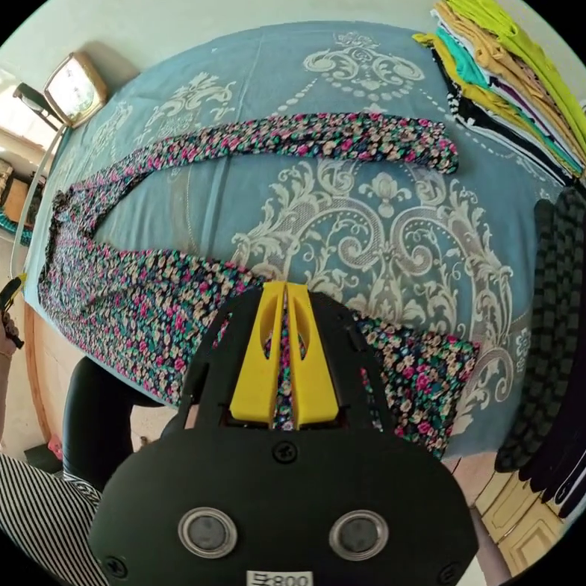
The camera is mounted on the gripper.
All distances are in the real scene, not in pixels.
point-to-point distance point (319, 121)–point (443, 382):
41.3 cm
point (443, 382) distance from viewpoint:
20.5 cm
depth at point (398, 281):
23.8 cm
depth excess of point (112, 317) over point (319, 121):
4.5 cm
